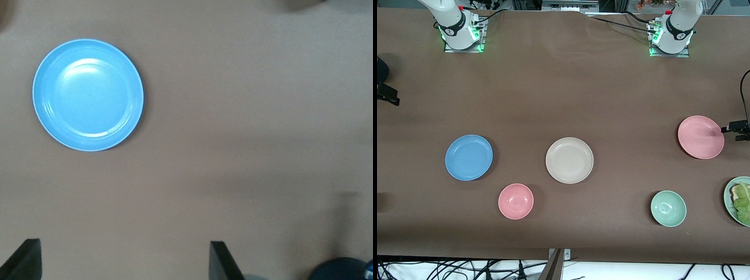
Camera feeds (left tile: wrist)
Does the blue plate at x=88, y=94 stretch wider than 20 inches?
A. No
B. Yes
A. No

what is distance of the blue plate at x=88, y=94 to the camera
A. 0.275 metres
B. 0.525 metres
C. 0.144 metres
B. 0.525 metres

